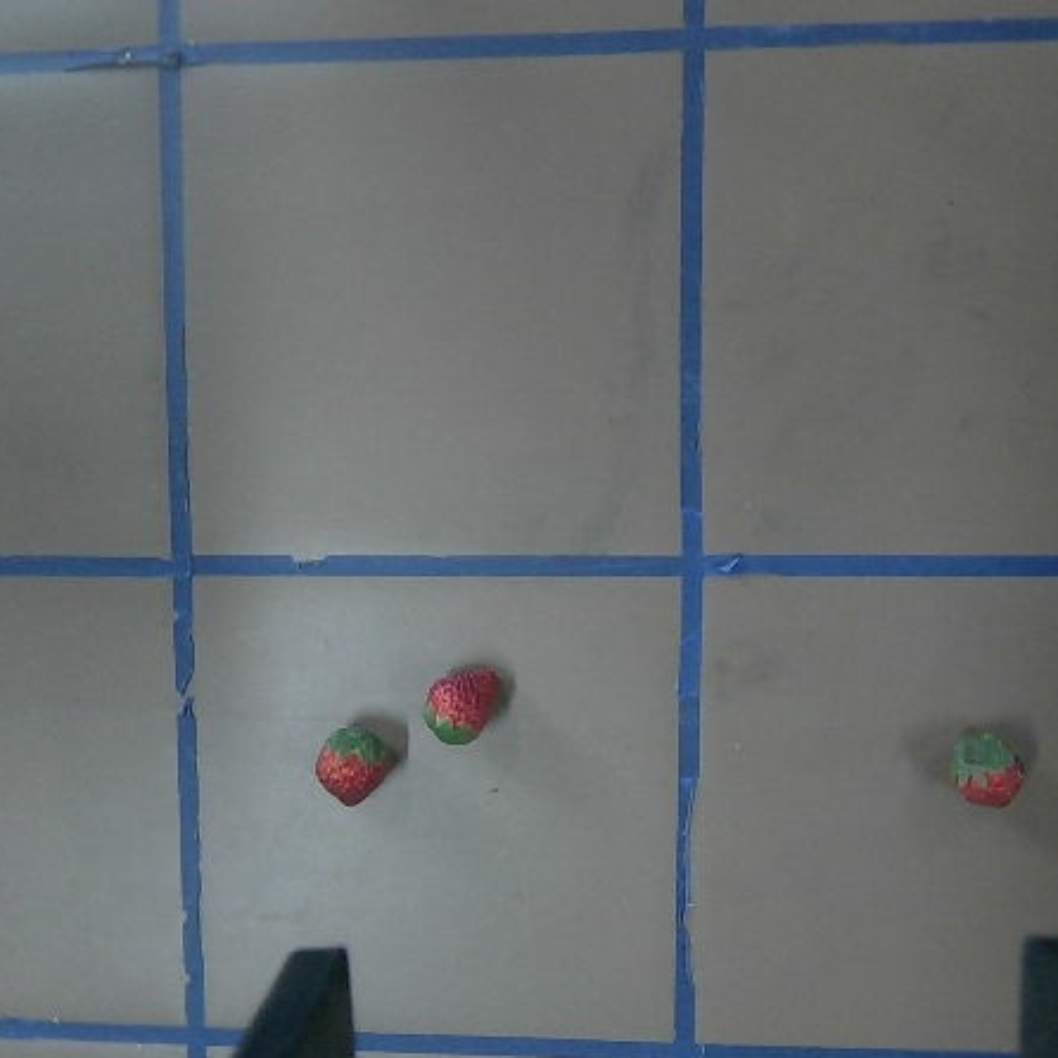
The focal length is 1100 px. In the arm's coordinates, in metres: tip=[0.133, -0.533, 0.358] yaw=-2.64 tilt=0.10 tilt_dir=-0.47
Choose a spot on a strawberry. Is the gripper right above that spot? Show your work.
Strawberry: at (352, 765)
Spot straight below the gripper: (676, 679)
Offset right in the image ~ -0.149 m
Offset up in the image ~ -0.034 m
Image right, in the arm's axes = (cos(yaw), sin(yaw)) = (cos(-2.64), sin(-2.64)) = (-0.877, -0.481)
Image up, in the arm's axes = (-sin(yaw), cos(yaw)) = (0.481, -0.877)
Move = offset right * image right + offset up * image up = -0.149 * (-0.877, -0.481) + (-0.034) * (0.481, -0.877) = (0.114, 0.101) m
New position = tip + move = (0.133, -0.533) + (0.114, 0.101) = (0.247, -0.432) m
Distance to move = sqrt(0.114**2 + 0.101**2) = 0.152 m
Lined up (within 0.02 m)? 0.152 >= 0.02, so no
